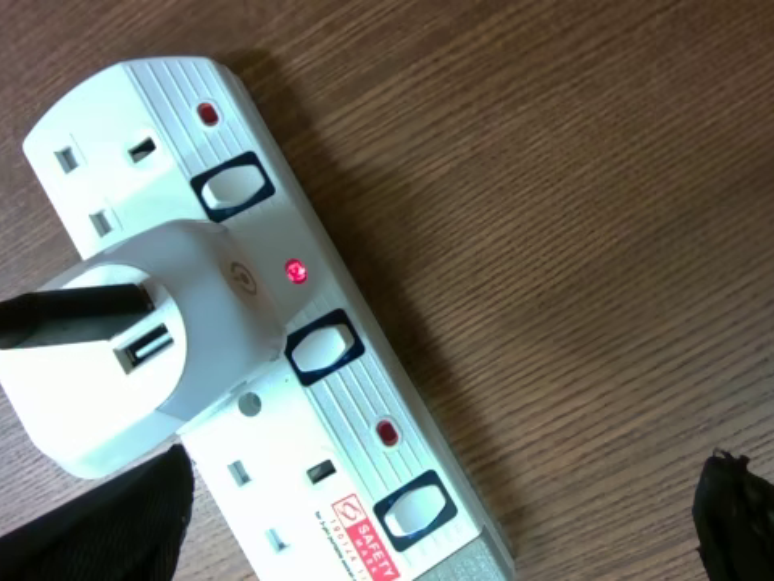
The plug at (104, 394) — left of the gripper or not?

Yes

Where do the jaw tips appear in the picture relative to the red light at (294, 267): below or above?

Below.

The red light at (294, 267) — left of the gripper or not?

Yes

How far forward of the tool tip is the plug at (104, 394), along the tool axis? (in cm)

Approx. 2.8 cm.

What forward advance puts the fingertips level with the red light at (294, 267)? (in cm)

6.9 cm.

